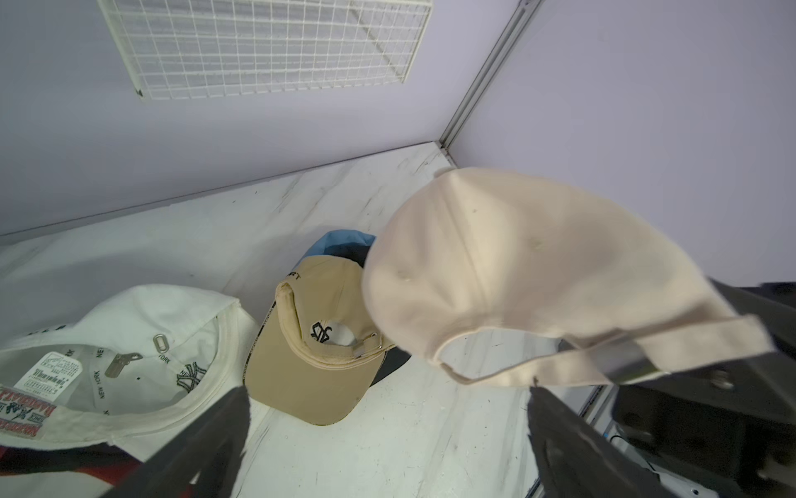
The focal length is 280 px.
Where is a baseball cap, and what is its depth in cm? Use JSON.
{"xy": [501, 250], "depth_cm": 15.7}
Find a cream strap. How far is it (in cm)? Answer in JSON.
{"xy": [697, 345], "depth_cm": 12.0}
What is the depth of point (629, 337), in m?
0.128
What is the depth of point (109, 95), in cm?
34.3
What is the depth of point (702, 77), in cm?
44.9
